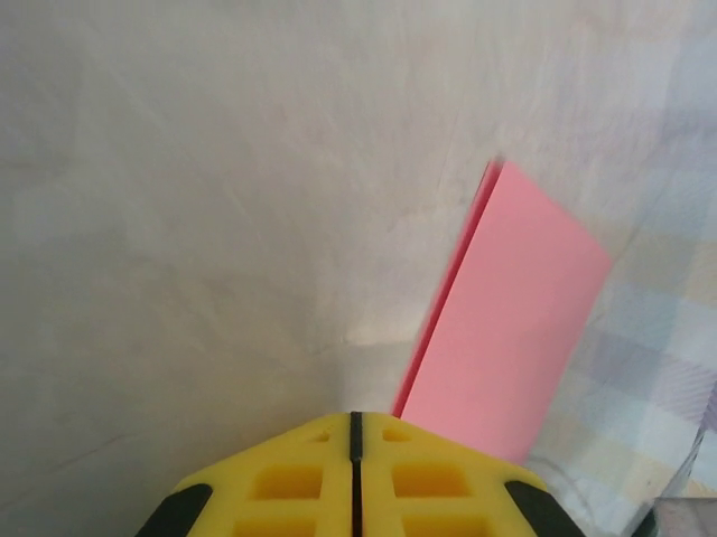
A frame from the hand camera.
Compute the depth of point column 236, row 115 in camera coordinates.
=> Approximately 2.5 inches.
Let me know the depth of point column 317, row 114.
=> Approximately 2.9 inches.
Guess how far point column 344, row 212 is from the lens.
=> Approximately 3.3 inches.
